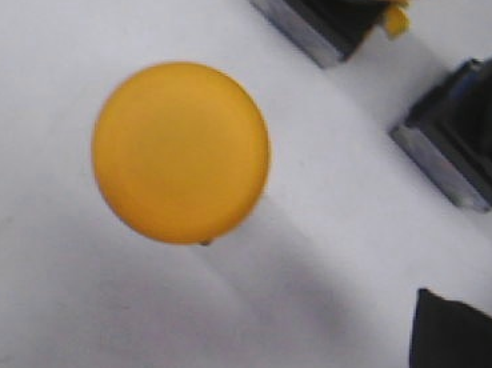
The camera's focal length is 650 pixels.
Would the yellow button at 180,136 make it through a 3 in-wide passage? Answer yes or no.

Yes.

